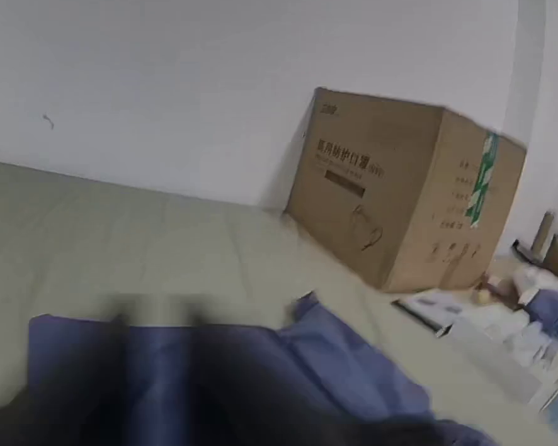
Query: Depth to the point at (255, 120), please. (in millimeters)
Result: 1253 mm.
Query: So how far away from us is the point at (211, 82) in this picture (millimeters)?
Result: 1125 mm.
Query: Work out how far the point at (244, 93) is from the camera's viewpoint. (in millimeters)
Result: 1194 mm.
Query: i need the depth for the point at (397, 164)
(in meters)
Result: 0.952 m.
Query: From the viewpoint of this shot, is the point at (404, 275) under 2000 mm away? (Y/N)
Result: Y.
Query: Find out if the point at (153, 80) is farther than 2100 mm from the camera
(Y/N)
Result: N.
